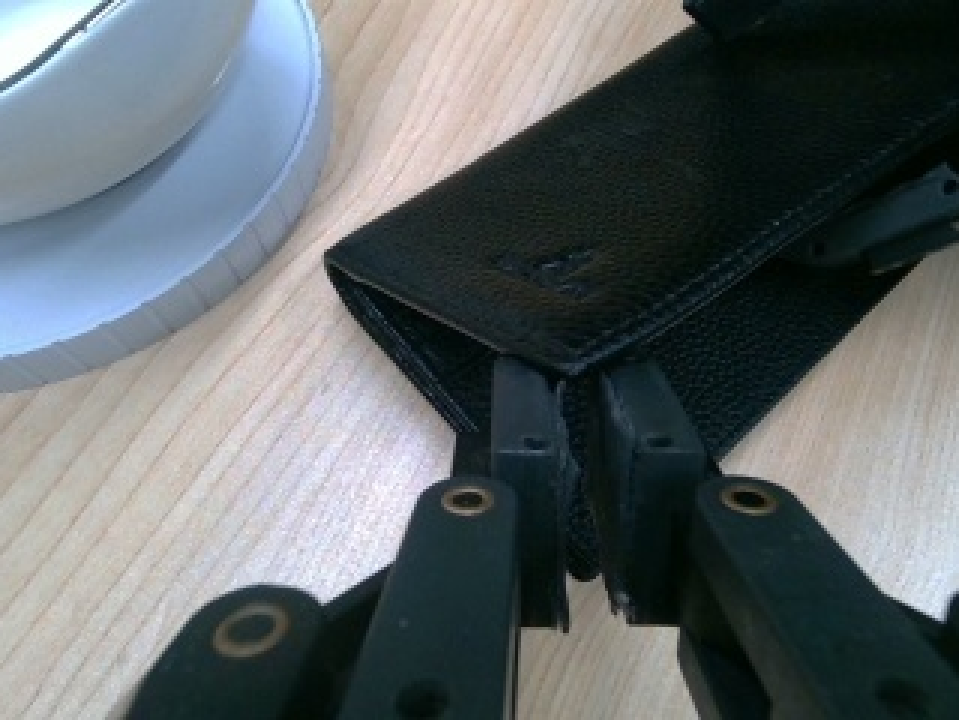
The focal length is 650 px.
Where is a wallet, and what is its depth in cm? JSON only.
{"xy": [579, 259], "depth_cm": 11.4}
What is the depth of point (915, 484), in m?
0.16
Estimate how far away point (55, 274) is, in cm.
15.1
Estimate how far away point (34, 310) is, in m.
0.15
